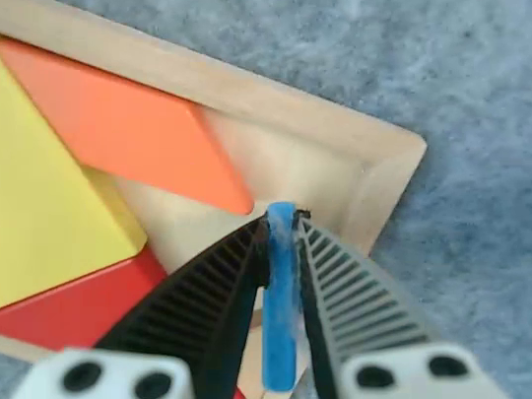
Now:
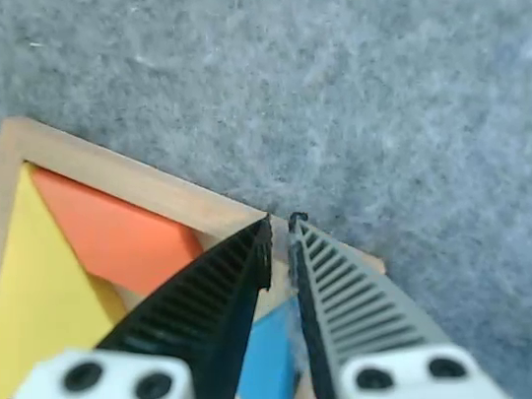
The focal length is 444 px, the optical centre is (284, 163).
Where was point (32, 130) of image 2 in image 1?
out of view
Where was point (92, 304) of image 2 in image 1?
[89, 196]
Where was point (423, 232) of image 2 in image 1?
[467, 94]
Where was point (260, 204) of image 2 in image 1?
[279, 73]
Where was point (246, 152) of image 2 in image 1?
[260, 6]
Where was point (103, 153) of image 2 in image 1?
[82, 16]
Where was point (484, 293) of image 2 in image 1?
[528, 159]
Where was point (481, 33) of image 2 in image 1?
out of view
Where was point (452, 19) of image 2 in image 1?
out of view
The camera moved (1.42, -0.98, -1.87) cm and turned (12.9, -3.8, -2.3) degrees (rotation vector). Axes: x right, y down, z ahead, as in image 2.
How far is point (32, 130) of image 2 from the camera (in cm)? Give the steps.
In image 1: out of view, so can't triangulate
Estimated depth ~ 14.0 cm
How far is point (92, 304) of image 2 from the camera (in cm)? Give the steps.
In image 1: (89, 196)
Lens distortion: small
Corrected for the turn = (89, 196) rotated by (-12.9, 3.8, 2.3) degrees = (113, 290)
Parallax in x = 113 - 92 = 21 px
Pixels from centre = 113 - 284 = -171 px
Depth = (focal length * move right - pixels from centre * move ahead) / parallax = (444 * 1.42 - (-171) * (-1.87)) / 21 = (630.48 - 319.77) / 21 = 310.71 / 21 = 14.8 cm
